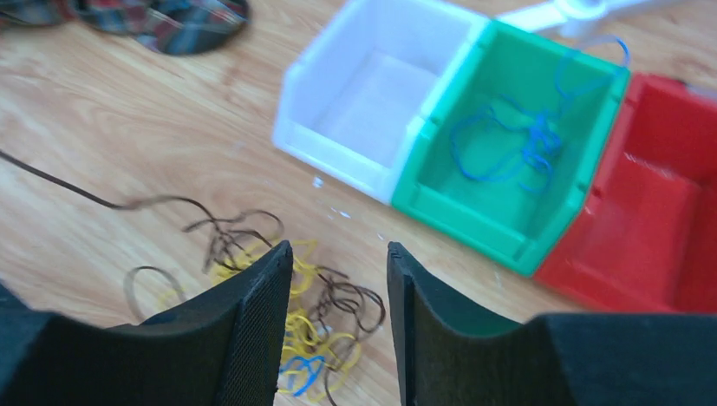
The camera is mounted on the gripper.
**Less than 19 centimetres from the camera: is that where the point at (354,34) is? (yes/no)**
no

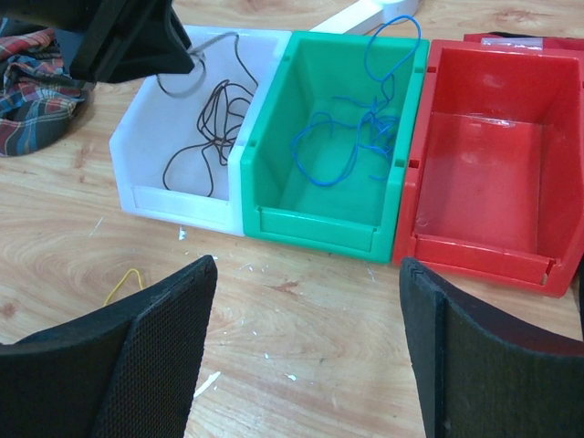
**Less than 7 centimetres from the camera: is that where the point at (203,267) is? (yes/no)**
no

